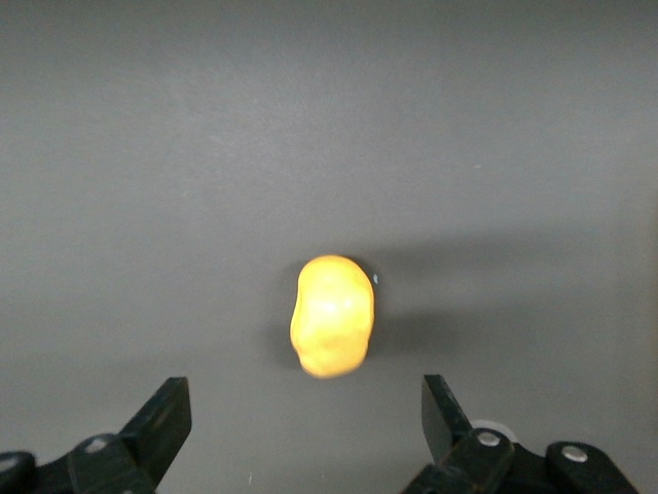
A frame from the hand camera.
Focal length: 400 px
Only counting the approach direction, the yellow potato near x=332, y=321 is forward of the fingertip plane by 12 centimetres.
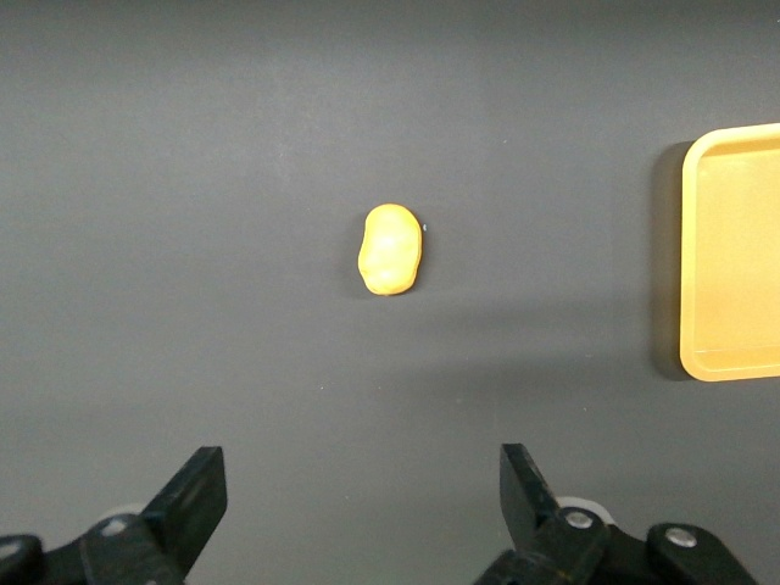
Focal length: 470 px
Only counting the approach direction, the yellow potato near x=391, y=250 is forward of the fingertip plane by 31 centimetres.
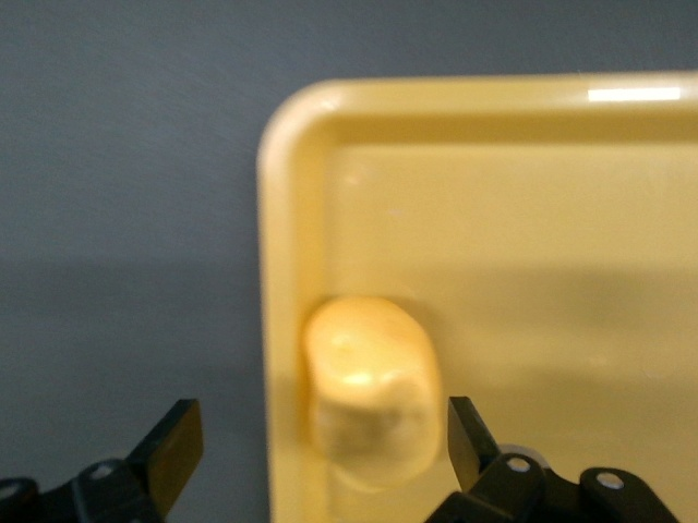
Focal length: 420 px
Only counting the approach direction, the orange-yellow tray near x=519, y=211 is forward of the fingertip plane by 5 centimetres.
